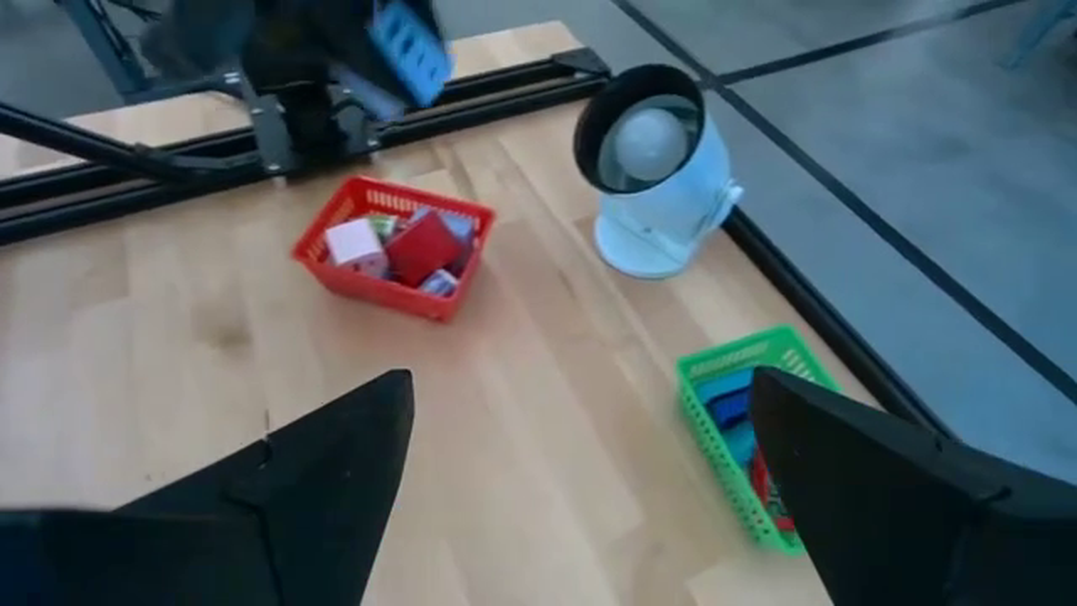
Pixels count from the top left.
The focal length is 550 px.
Where would you grab the green basket at (776, 347), its right or left side, to pull it in toward the middle of the image?
A: left
B: right
A: left

Of right or left, which half of the picture contains the red basket at (364, 196)?
A: right
B: left
B: left

